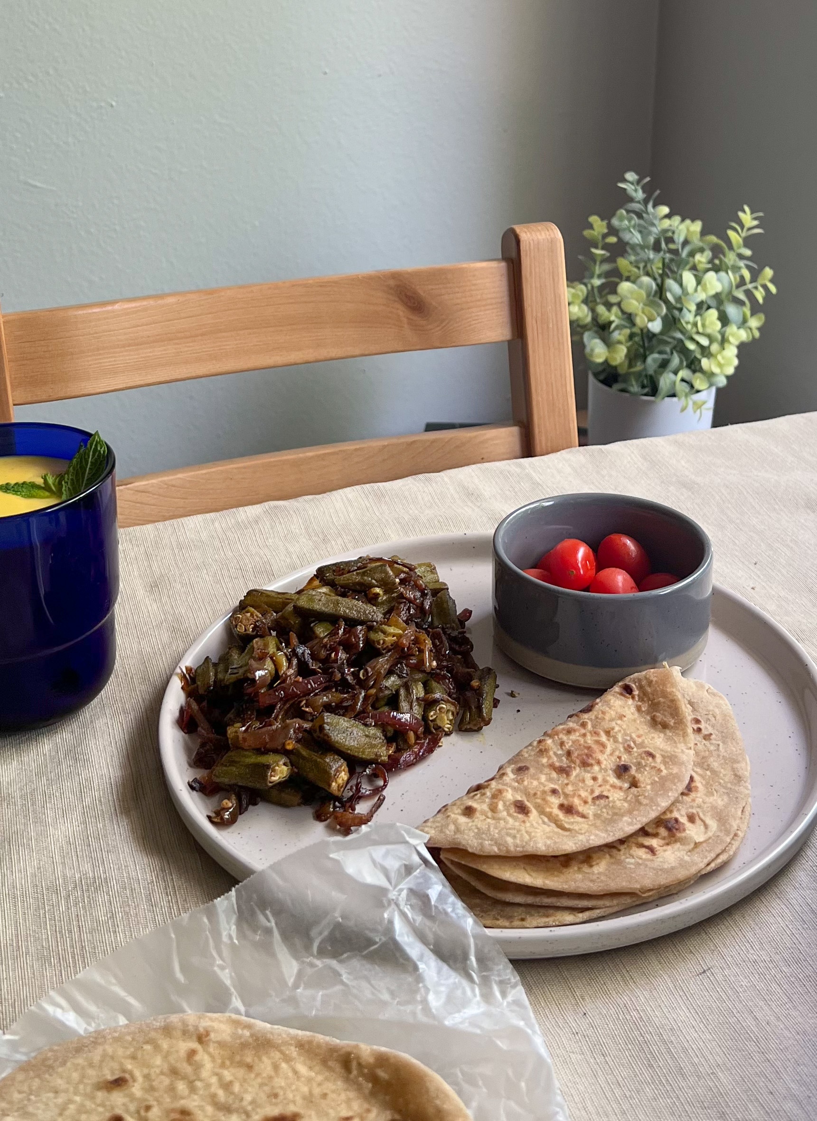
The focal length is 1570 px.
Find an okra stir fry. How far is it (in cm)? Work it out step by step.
Position in the image: (333, 691)
Edge pixels: (190, 782), (470, 614)
Apparent span = sqrt((470 - 190)^2 + (782 - 614)^2) = 327 px
Physical span: about 14.7 cm
Distance = focal length * physical span / apparent span = 1570 * 14.7 / 327 = 70.6 cm
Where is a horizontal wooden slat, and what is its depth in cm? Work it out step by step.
Position in the image: (308, 471)
Edge pixels: (120, 501), (520, 437)
Apparent span = sqrt((520 - 120)^2 + (501 - 437)^2) = 405 px
Physical span: about 25.2 cm
Distance = focal length * physical span / apparent span = 1570 * 25.2 / 405 = 97.7 cm
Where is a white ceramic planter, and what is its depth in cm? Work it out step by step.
Position in the image: (641, 415)
Edge pixels: (587, 414), (712, 414)
Apparent span = 712 - 587 = 125 px
Physical span: about 10.6 cm
Distance = focal length * physical span / apparent span = 1570 * 10.6 / 125 = 133.1 cm
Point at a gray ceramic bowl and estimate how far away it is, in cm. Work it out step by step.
Position in the image: (589, 615)
Edge pixels: (495, 591), (710, 593)
Apparent span = sqrt((710 - 495)^2 + (593 - 591)^2) = 215 px
Physical span: about 10.0 cm
Distance = focal length * physical span / apparent span = 1570 * 10.0 / 215 = 73.0 cm
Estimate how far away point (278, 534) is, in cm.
87.2
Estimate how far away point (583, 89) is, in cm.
152.9
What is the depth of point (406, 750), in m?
0.686
